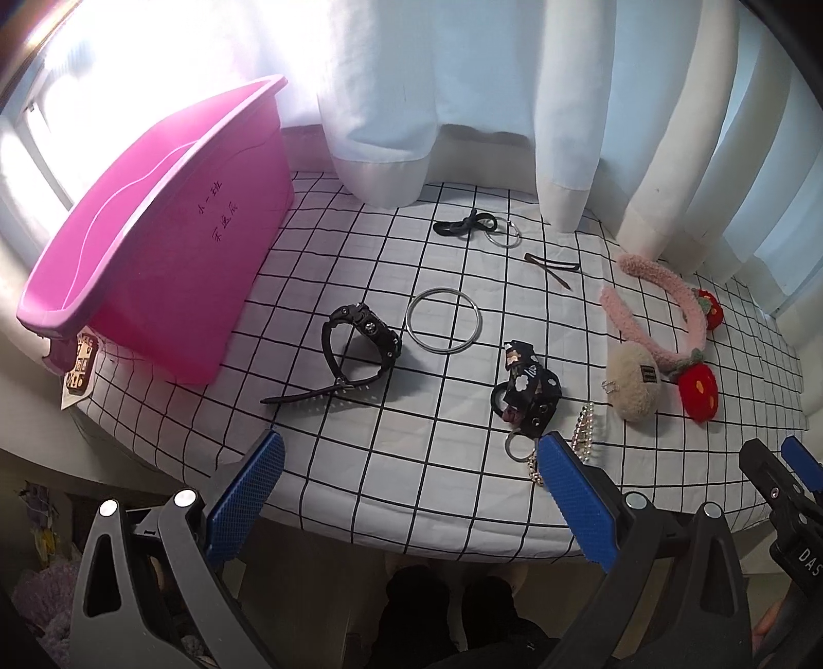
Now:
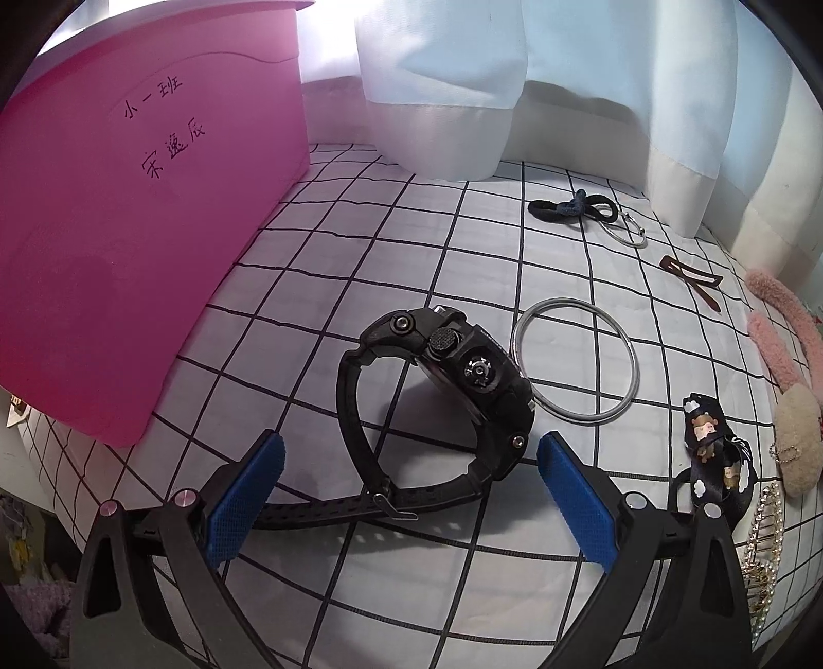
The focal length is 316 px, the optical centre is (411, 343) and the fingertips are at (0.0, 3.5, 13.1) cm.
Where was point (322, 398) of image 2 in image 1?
[315, 344]
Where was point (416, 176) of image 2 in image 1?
[365, 205]
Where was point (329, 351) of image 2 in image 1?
[317, 322]
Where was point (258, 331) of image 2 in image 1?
[278, 314]
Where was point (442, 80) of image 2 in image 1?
[376, 145]
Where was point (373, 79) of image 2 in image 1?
[332, 142]
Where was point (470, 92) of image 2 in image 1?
[395, 151]
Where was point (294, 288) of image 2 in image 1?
[295, 289]
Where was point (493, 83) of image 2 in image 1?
[412, 142]
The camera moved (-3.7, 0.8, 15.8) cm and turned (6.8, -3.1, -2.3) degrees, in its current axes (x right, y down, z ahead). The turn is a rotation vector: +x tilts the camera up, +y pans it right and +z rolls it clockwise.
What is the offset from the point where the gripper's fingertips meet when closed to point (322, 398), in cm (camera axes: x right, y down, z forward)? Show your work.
Match in image 1: (315, 344)
Lens distortion: too large to triangulate
Estimated depth ≈ 13.7 cm
Right of the camera ≈ -4.0 cm
Down from the camera ≈ 2.5 cm
Offset = (right, down, depth) − fingertips = (-4.0, 2.5, 13.7) − (0.0, 3.5, 13.1) = (-4.0, -1.0, 0.6) cm
Is that point where the fingertips would close? maybe
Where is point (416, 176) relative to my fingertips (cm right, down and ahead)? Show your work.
Match in image 1: (365, 205)
Lens distortion: noticeable, but triangulation still works here
Without the rotation = (365, 205) rotated by (-6.8, 3.1, 2.3) degrees = (389, 247)
Disparity in y = 247 − 176 = 71 px
Pixels from centre = 247 − 343 = -96 px
Depth = (focal length × move down − pixels from centre × move ahead) / disparity = (316 × 0.8 − (-96) × 15.8) / 71 = (252.8 − (-1516.8)) / 71 = 1769.6 / 71 = 24.9 cm
Right of the camera ≈ 0.5 cm
Down from the camera ≈ -14.6 cm
Offset = (right, down, depth) − fingertips = (0.5, -14.6, 24.9) − (0.0, 3.5, 13.1) = (0.5, -18.1, 11.8) cm
Is that point where the fingertips would close? no
